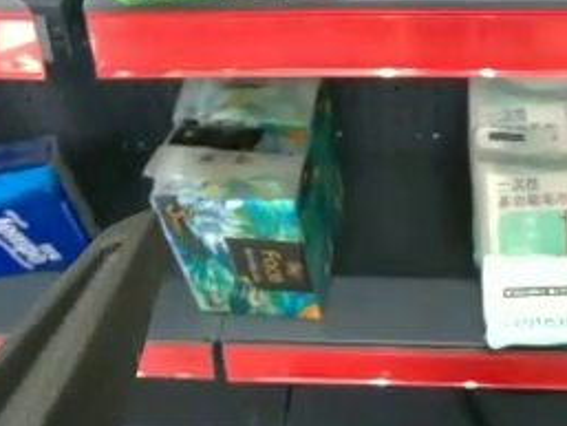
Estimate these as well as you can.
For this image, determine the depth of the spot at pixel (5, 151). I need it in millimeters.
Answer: 799
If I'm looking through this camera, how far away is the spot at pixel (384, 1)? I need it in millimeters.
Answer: 437
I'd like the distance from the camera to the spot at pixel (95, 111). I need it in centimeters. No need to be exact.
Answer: 92
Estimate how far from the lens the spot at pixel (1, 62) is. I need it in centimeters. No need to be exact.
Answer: 50
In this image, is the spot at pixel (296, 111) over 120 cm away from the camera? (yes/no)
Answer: no
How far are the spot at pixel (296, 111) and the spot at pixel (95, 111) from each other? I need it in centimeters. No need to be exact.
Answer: 32
